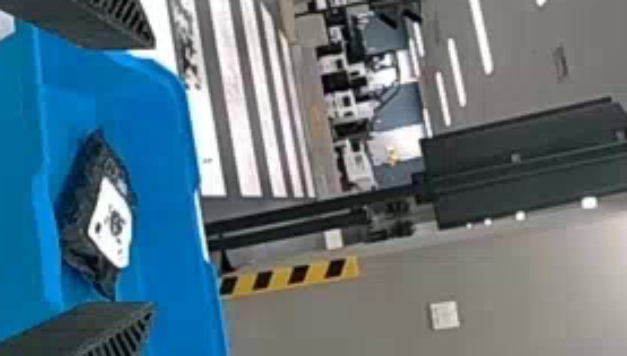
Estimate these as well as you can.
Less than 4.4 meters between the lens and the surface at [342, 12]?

nope

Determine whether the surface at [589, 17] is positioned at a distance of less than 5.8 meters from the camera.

yep

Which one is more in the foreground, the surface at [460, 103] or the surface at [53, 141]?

the surface at [53, 141]

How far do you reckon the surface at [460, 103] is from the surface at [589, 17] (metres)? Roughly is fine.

4.1 meters

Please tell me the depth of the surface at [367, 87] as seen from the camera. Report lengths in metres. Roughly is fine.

8.0 meters

